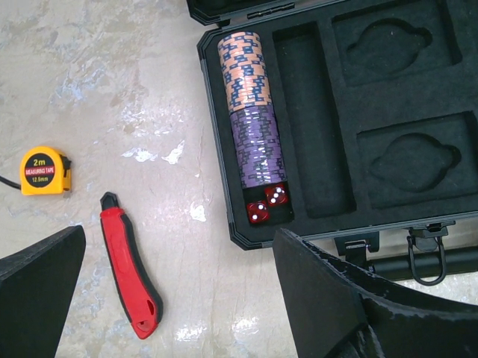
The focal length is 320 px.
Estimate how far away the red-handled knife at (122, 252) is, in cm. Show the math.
Physical size ≈ 15.5 cm
Edge pixels: (101, 198), (153, 331)
Apparent size = √((153 − 101)² + (331 − 198)²) = 143 px
Depth = focal length × physical size / apparent size = 320 × 15.5 / 143 = 34.7 cm
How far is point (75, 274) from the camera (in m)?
0.136
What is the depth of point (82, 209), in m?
0.380
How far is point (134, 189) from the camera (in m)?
0.369
